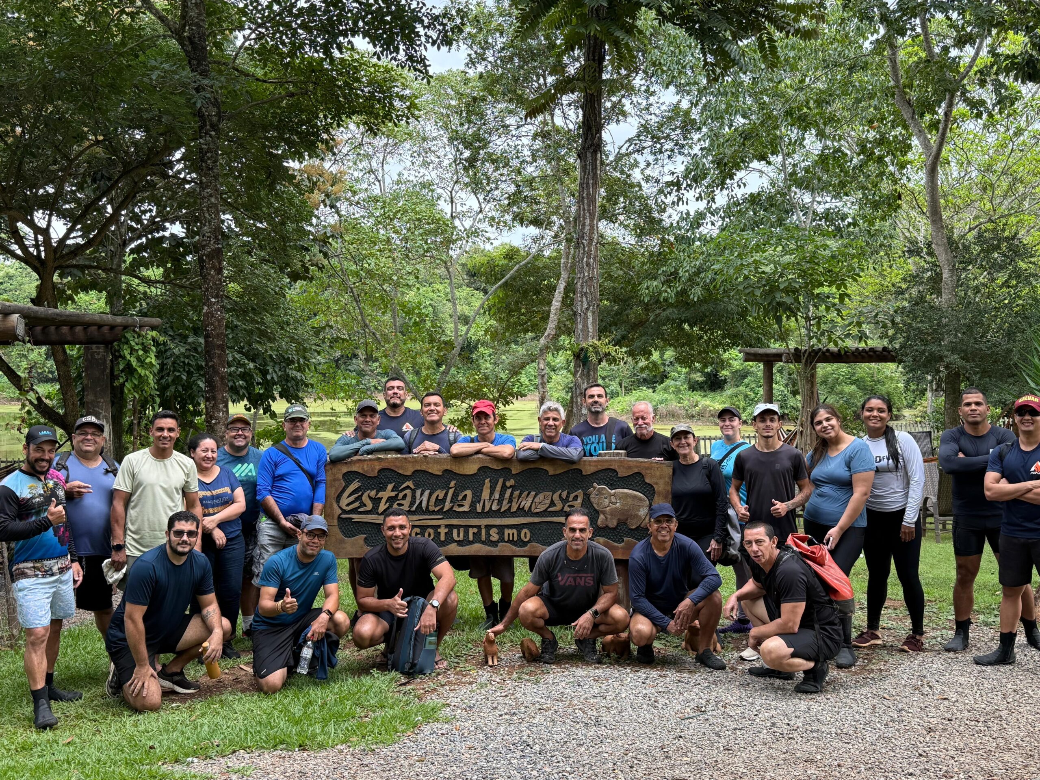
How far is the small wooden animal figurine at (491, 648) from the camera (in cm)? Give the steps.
Edge pixels: (487, 631), (493, 666)
Actual size ≈ 22.9 cm
Apparent size = √((493 - 487)² + (666 - 631)²) = 36 px
Focal length ≈ 850 px
Distance from the camera = focal length · actual size / apparent size = 850 · 22.9 / 36 = 540.7 cm
